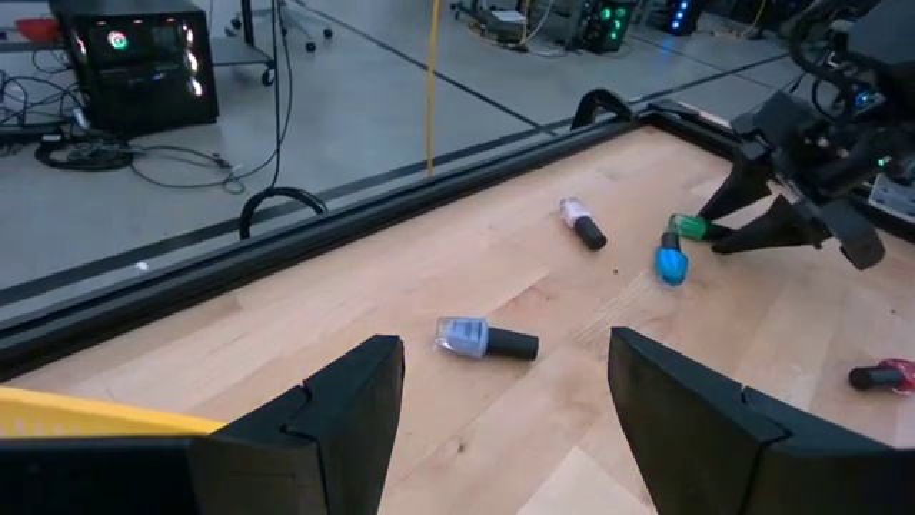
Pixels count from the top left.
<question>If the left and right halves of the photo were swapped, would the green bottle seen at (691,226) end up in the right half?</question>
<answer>No</answer>
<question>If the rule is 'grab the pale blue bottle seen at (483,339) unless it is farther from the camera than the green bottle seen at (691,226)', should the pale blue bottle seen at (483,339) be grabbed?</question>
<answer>Yes</answer>
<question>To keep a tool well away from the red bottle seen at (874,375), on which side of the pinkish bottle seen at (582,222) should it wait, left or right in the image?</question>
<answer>Left</answer>
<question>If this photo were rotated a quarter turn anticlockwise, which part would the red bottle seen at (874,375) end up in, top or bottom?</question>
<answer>Top</answer>
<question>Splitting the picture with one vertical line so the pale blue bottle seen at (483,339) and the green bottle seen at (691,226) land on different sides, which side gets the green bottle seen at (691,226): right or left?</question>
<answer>Right</answer>
